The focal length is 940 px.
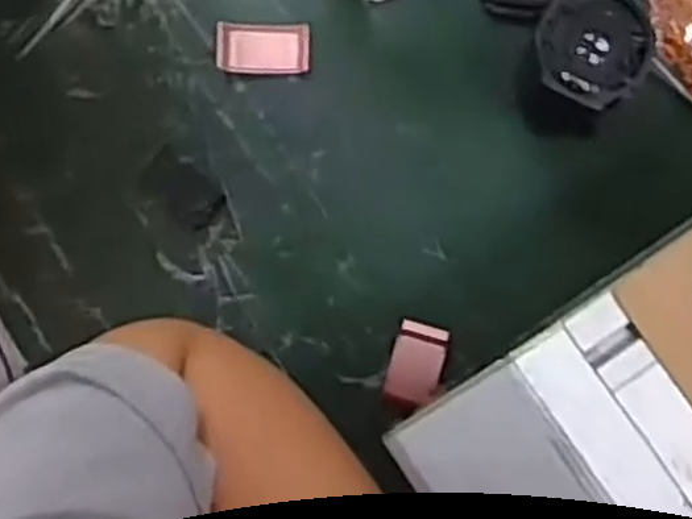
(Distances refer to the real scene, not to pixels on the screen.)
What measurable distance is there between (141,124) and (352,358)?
153mm

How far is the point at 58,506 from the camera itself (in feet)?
0.88

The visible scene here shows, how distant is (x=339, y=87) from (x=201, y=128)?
0.229ft

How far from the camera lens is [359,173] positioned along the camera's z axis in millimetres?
451

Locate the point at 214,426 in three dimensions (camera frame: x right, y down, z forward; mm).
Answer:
(-49, 62, 351)

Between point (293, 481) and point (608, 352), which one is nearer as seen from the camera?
point (608, 352)

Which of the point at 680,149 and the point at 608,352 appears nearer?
the point at 608,352

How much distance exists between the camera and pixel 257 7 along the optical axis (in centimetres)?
46.4

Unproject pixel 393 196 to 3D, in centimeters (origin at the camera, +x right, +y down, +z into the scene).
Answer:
(2.3, -3.0, 45.0)

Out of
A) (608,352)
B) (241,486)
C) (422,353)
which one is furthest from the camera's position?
(422,353)

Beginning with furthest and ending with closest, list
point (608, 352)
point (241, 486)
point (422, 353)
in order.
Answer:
point (422, 353), point (241, 486), point (608, 352)

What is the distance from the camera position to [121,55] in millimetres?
465

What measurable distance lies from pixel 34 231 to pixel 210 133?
97 millimetres

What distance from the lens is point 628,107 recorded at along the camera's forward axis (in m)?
0.45

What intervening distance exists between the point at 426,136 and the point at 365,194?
4.0cm

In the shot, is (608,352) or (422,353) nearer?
(608,352)

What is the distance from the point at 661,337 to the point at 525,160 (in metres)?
0.17

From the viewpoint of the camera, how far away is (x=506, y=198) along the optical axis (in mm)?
446

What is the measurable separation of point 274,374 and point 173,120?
0.494 ft

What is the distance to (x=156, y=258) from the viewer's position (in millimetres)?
454

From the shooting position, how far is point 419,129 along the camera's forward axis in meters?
0.45

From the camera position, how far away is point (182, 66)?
18.24 inches

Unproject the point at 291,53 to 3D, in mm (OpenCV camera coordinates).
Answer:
(-26, -100, 457)
